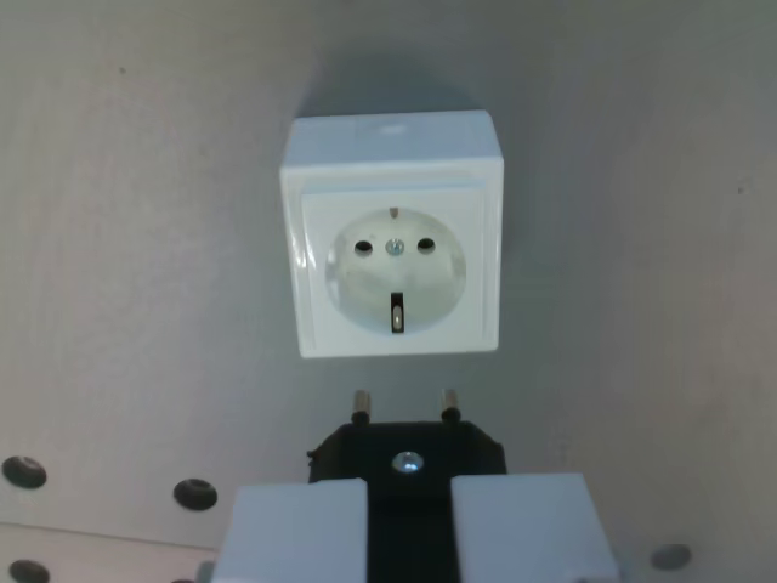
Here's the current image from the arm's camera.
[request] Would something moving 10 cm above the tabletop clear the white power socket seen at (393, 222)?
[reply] yes
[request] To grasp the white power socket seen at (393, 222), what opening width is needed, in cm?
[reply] ~5.9 cm
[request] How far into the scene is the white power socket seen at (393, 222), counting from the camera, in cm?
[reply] ~21.5 cm
